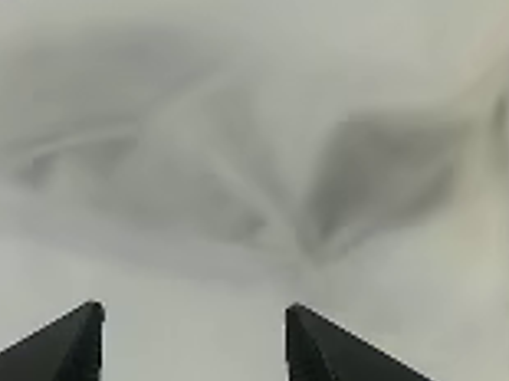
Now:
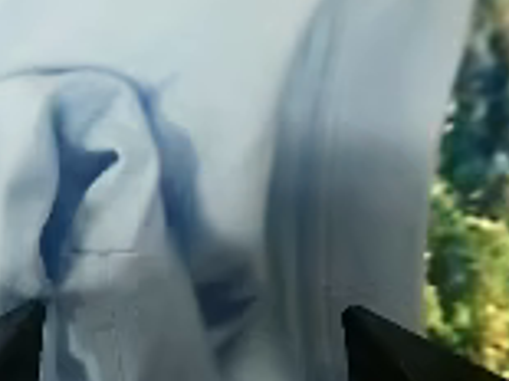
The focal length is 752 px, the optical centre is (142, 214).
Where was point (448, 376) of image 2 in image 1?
on the gripper
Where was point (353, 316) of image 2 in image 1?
on the gripper
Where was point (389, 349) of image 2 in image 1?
on the gripper
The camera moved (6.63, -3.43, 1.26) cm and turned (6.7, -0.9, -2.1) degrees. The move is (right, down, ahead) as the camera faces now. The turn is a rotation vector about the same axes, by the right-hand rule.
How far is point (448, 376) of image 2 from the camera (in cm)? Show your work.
Match in image 1: it moves with the camera, so can't triangulate
Estimated depth ≈ 12.4 cm
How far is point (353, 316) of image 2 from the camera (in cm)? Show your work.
Match in image 1: it moves with the camera, so can't triangulate
Estimated depth ≈ 15.9 cm
